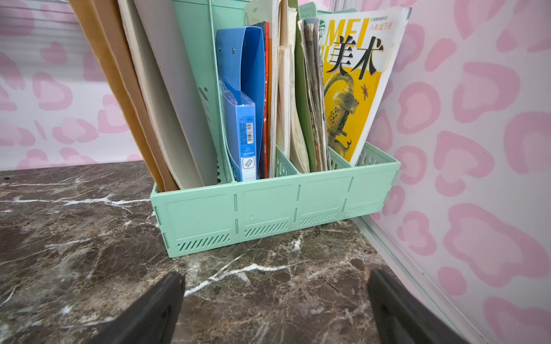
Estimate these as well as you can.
Do you have the organizer in sight? (yes/no)
Answer:
Yes
